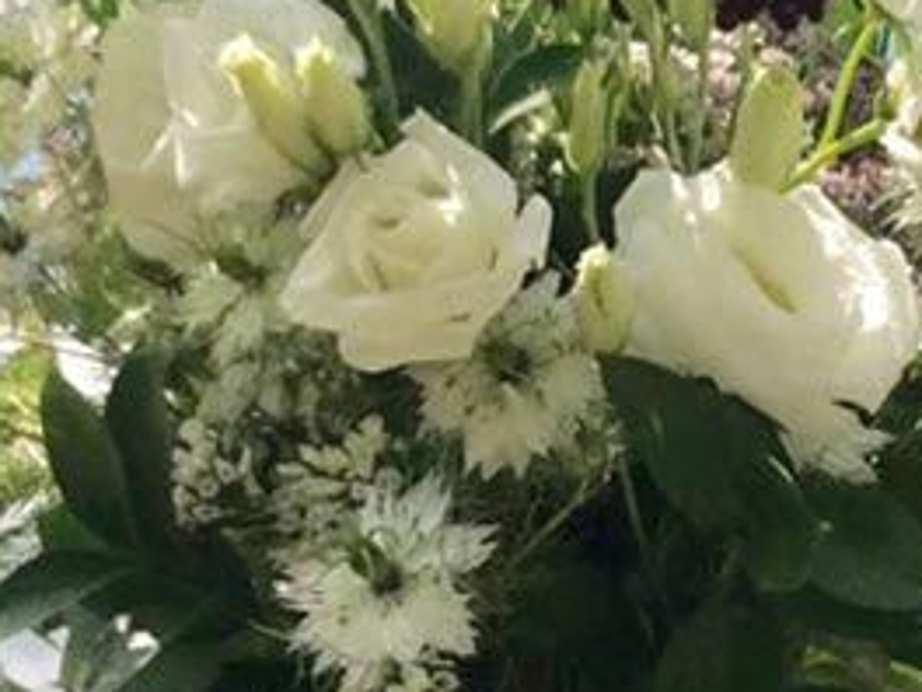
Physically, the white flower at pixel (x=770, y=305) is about 7.6 cm in length.
